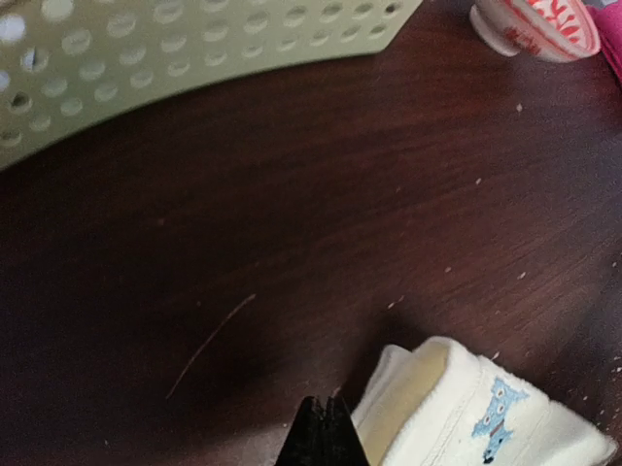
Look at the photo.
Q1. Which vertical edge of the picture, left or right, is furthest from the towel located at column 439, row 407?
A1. left

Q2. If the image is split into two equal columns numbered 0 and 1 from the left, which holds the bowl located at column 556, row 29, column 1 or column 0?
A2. column 1

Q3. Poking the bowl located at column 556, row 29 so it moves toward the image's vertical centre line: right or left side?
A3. right

